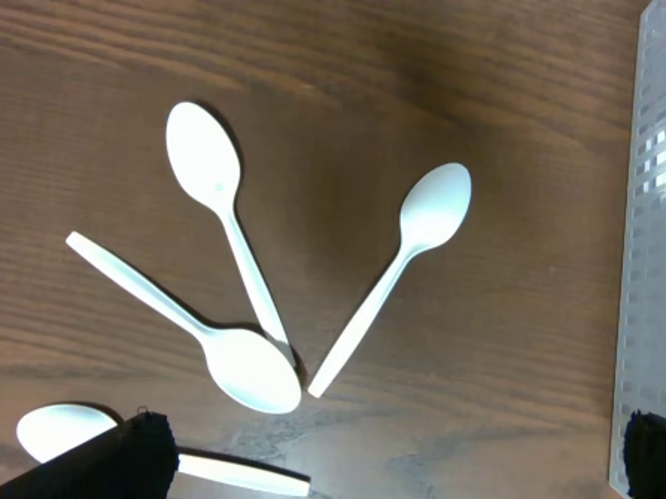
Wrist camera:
The straight-line distance between the gripper tips and the white handle at (111,265) is 25.6 cm.
The remaining forward travel before the fingers are even with the white plastic spoon at (435,207) is 21.8 cm.
The arm's lateral step to align the jaws with the white plastic spoon at (435,207) is 2.6 cm right.
